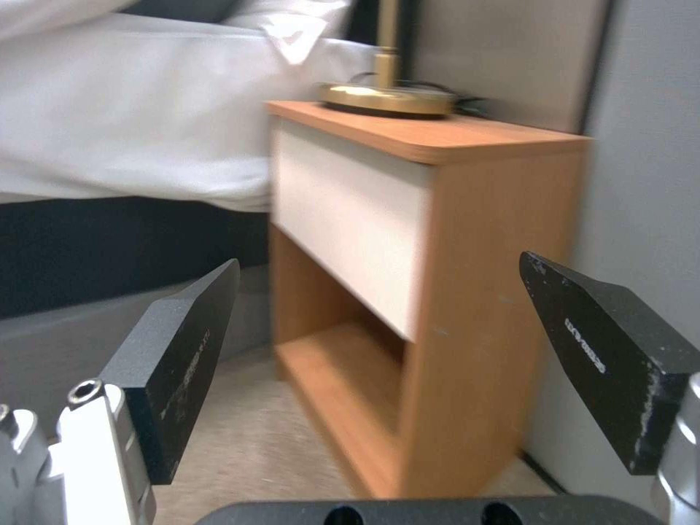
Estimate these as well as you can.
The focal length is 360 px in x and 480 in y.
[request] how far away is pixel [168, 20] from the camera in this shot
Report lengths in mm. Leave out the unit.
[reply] 337
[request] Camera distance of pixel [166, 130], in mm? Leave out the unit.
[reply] 365
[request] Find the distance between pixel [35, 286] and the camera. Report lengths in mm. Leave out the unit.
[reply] 413
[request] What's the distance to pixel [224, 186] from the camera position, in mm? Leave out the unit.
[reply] 390
